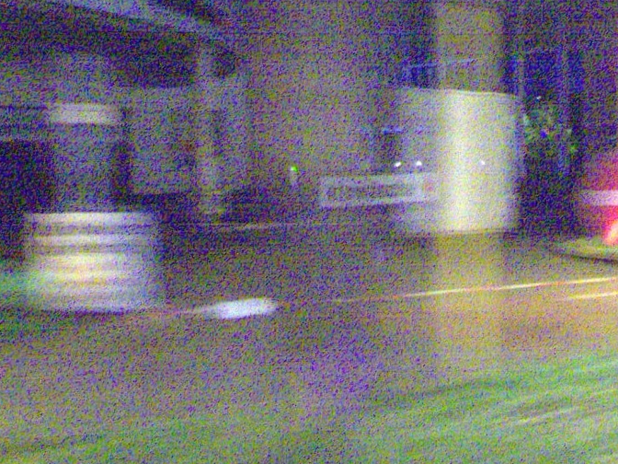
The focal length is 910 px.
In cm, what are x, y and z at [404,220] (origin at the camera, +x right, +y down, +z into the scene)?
(310, -36, 2929)

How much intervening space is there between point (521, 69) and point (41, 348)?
69096 millimetres

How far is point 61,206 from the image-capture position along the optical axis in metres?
8.92

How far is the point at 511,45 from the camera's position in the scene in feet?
228

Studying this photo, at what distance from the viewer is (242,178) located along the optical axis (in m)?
44.9

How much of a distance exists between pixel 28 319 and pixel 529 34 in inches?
2305

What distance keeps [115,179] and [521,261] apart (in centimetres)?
3073

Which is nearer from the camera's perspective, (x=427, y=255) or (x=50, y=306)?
(x=50, y=306)

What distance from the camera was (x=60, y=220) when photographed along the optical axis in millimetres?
8499

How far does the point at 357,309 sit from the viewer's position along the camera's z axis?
9016 mm

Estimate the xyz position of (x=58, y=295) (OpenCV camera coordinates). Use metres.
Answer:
(-2.19, 0.53, 8.61)

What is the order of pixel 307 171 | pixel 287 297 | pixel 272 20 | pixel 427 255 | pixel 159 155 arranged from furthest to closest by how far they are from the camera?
pixel 272 20, pixel 159 155, pixel 427 255, pixel 287 297, pixel 307 171

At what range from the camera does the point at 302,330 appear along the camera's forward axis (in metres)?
7.94

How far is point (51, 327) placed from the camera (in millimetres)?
7945

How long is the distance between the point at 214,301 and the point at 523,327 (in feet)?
9.63

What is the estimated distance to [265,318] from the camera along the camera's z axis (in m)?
8.60

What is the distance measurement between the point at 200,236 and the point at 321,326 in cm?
1418

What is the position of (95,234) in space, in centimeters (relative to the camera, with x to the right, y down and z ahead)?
(-185, 1, 844)

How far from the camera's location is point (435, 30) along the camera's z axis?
198ft

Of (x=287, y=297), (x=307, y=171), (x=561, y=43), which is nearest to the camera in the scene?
(x=307, y=171)

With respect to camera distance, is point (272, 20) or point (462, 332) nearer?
point (462, 332)

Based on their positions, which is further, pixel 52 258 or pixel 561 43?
pixel 561 43

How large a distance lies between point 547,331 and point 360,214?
485 centimetres
